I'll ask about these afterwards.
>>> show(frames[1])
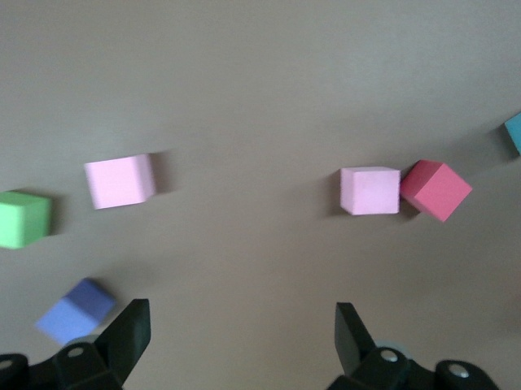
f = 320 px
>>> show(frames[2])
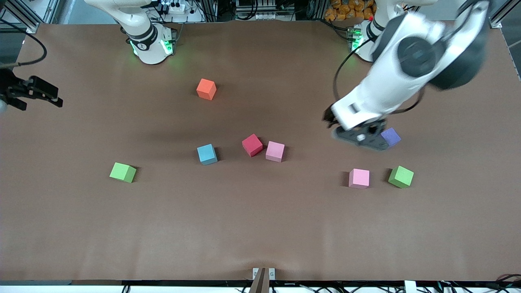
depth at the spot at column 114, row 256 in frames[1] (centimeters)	48.4
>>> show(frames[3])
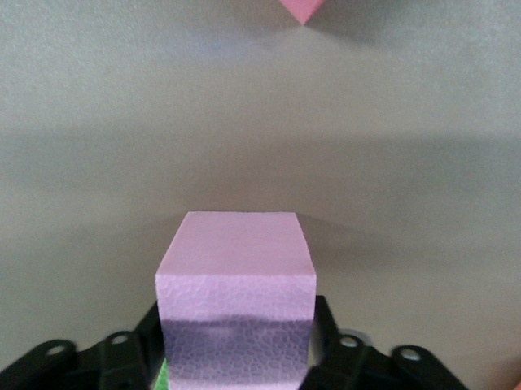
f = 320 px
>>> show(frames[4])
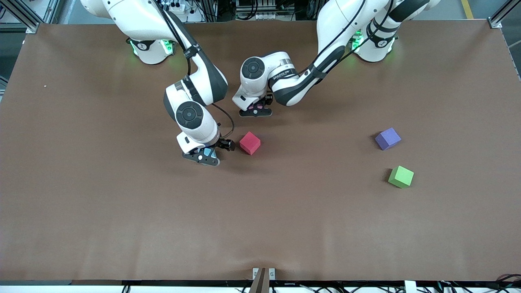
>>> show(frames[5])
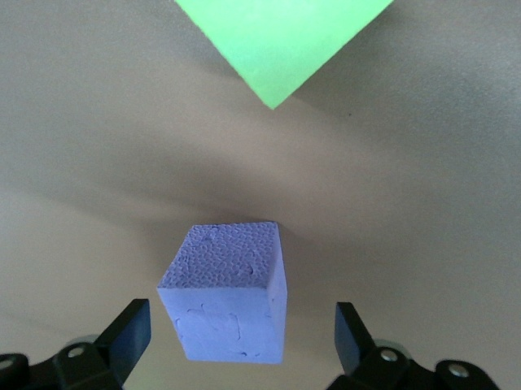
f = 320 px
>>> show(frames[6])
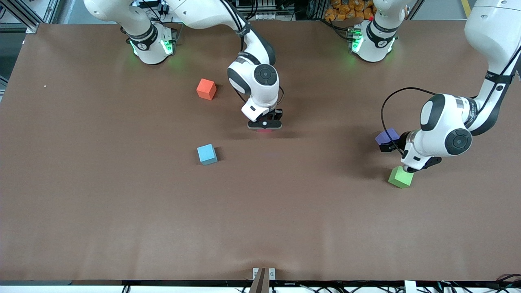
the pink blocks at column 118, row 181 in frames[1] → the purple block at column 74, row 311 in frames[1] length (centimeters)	19.9
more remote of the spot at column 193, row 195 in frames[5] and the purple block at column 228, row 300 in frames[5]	spot at column 193, row 195 in frames[5]
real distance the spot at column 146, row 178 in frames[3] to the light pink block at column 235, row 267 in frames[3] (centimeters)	7.5
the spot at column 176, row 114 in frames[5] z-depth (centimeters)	18.1
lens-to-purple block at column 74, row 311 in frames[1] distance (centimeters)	43.5
